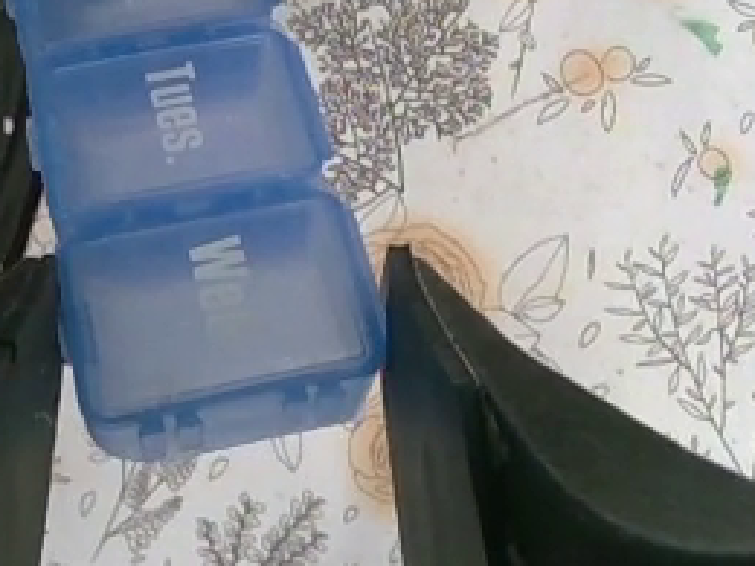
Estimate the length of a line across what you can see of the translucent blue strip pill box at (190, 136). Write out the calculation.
Real size ≈ 4.0 cm
Endpoints: (41, 174), (317, 105)
Size in the image = √((317 − 41)² + (174 − 105)²) = 284 px
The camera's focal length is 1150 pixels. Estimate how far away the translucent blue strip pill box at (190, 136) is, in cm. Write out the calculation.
Distance from the camera = focal length × real size / size in the image = 1150 × 4.0 / 284 = 16.2 cm
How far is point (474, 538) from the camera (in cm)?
9.1
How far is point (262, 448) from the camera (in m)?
0.305
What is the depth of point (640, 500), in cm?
7.3
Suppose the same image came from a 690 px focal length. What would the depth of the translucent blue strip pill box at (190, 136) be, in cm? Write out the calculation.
Distance from the camera = focal length × real size / size in the image = 690 × 4.0 / 284 = 9.7 cm
